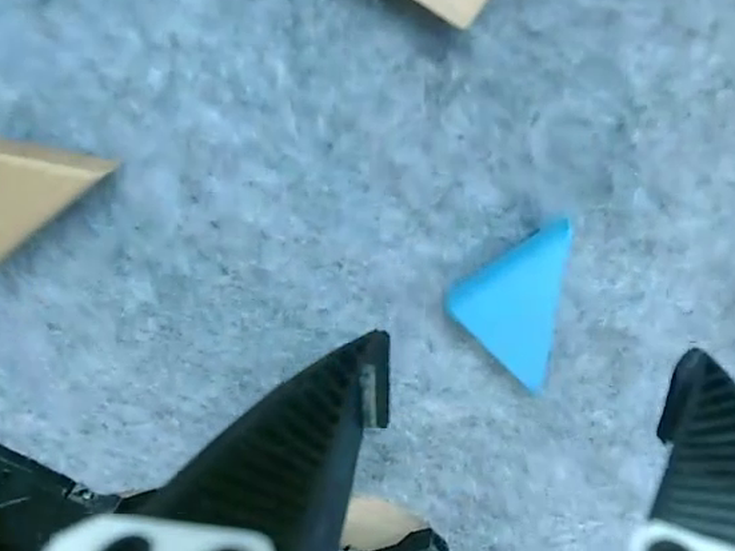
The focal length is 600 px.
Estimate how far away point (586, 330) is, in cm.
14.6
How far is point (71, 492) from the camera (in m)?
0.18
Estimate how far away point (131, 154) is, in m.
0.13
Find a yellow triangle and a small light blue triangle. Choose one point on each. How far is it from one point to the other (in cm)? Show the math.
Yellow triangle: pixel (34, 182), depth ~ 12.4 cm
Small light blue triangle: pixel (506, 303), depth ~ 13.4 cm
Offset in the image plane ~ 10.2 cm
Depth offset = 13.4 - 12.4 = 1.0 cm
Total distance = sqrt(offset in the image plane**2 + depth offset**2) = sqrt(10.2**2 + 1.0**2) = 10.2 cm
